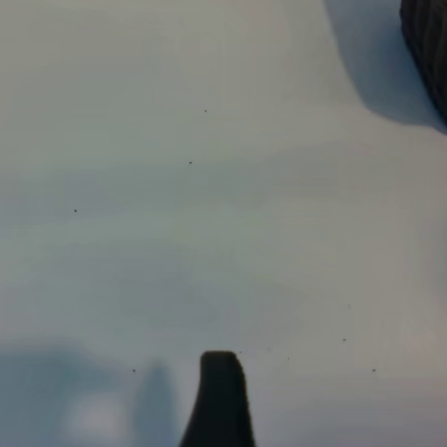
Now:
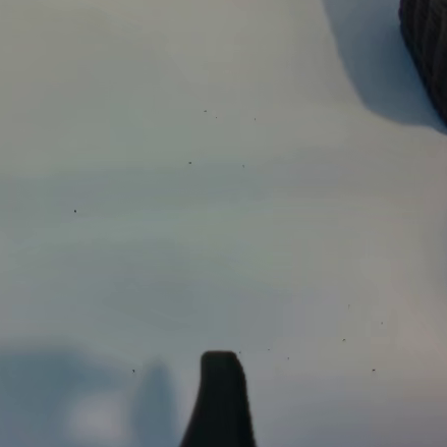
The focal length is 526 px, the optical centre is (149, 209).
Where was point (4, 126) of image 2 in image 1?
[4, 126]
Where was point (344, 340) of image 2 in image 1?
[344, 341]
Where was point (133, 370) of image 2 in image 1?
[133, 370]
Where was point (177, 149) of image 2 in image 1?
[177, 148]
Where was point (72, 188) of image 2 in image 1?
[72, 188]
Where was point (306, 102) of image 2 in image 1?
[307, 102]
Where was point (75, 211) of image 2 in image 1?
[75, 211]
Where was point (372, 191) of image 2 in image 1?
[372, 192]
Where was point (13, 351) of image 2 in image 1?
[13, 351]
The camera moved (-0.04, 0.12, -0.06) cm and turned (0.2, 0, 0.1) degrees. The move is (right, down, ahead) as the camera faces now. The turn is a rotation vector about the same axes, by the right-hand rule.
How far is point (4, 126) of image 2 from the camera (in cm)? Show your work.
Match in image 1: (4, 126)
Lens distortion: small
With the camera's turn undone = (4, 126) rotated by (-0.2, 0, -0.1) degrees = (4, 128)
Shift in y = 128 − 126 = 2 px, too small to triangulate
Estimated depth ≈ 43.7 cm
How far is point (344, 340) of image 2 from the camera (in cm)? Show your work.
Match in image 1: (344, 341)
Lens distortion: small
With the camera's turn undone = (344, 341) rotated by (-0.2, 0, -0.1) degrees = (344, 343)
Shift in y = 343 − 340 = 3 px, too small to triangulate
Estimated depth ≈ 35.1 cm
